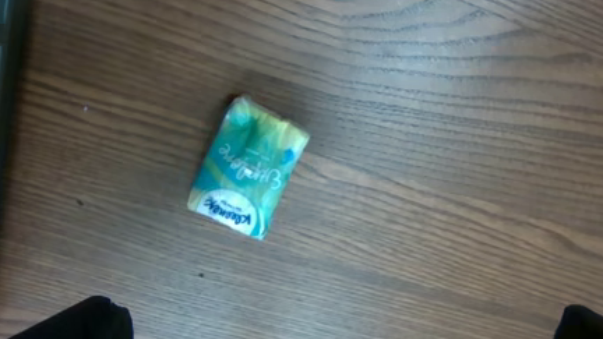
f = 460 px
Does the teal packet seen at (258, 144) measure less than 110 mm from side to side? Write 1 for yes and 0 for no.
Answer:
1
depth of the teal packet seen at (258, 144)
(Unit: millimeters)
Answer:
263 mm
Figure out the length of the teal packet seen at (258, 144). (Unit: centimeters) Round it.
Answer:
7 cm
